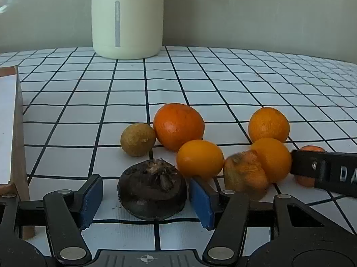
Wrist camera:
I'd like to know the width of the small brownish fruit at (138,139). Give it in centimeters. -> Somewhere near 2.8 cm.
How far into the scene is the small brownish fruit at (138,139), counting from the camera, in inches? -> Maybe 7.7 in.
